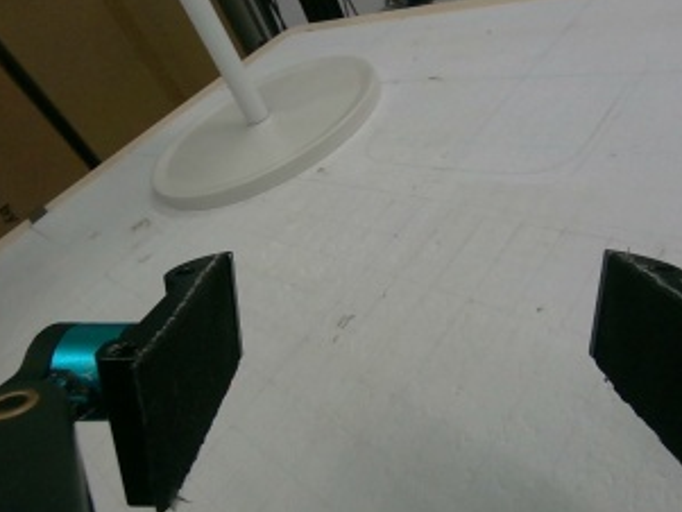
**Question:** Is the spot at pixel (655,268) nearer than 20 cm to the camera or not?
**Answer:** Yes

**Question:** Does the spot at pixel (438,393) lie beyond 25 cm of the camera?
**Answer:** No

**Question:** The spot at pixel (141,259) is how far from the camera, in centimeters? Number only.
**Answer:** 34.9

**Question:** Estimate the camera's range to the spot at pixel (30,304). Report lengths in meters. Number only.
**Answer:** 0.367

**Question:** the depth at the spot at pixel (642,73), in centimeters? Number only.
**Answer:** 26.8

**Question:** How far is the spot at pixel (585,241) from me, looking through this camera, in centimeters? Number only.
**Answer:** 19.8

